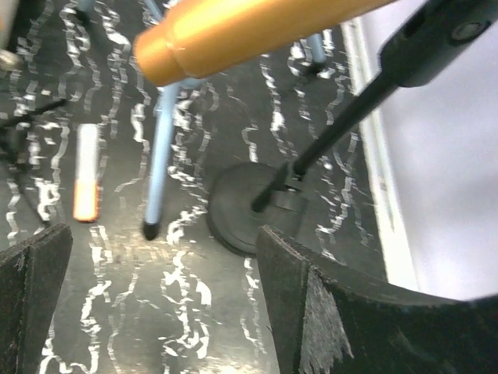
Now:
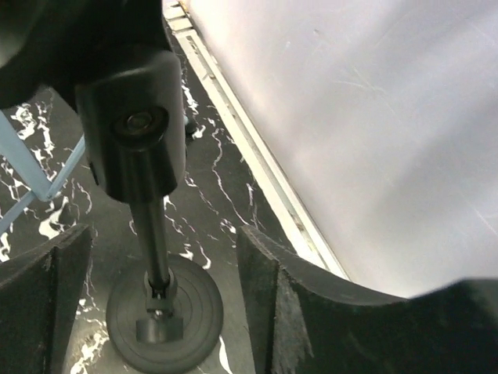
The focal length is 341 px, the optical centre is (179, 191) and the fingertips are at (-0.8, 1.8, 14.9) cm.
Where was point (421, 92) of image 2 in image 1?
out of view
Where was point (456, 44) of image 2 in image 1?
out of view
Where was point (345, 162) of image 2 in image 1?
[458, 140]
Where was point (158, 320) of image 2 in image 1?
[290, 195]
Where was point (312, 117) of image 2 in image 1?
[444, 90]
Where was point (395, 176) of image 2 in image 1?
out of view
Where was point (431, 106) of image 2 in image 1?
out of view
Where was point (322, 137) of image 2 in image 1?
[446, 111]
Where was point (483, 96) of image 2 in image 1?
out of view
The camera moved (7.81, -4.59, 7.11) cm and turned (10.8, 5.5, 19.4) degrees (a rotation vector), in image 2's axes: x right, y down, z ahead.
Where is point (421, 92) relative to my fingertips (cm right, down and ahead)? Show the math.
Match in image 1: out of view, so can't triangulate
Depth by eye ≈ 22.2 cm
Right of the camera ≈ 16.0 cm
Down from the camera ≈ -6.5 cm
From the fingertips = (right, down, depth) - fingertips = (16.0, -6.5, 22.2) - (-0.8, 1.8, 14.9) = (16.8, -8.3, 7.3) cm
Between the fingers? no
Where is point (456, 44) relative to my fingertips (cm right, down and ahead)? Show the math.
Match in image 1: out of view, so can't triangulate
Depth by eye ≈ 19.1 cm
Right of the camera ≈ 15.8 cm
Down from the camera ≈ -8.4 cm
From the fingertips = (right, down, depth) - fingertips = (15.8, -8.4, 19.1) - (-0.8, 1.8, 14.9) = (16.6, -10.2, 4.2) cm
Between the fingers? no
